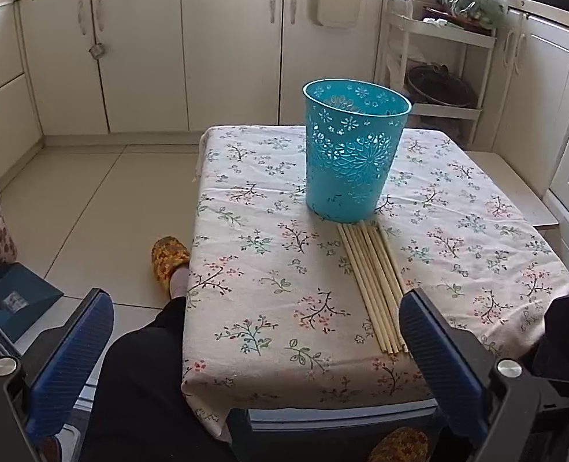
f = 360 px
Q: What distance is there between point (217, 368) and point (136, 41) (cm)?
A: 128 centimetres
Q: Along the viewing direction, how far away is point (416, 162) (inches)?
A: 24 inches
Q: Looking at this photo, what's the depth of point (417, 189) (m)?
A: 0.54 metres
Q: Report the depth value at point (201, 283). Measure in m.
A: 0.36 metres
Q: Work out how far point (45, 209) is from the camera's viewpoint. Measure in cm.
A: 108 centimetres
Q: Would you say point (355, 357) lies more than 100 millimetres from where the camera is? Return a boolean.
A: True
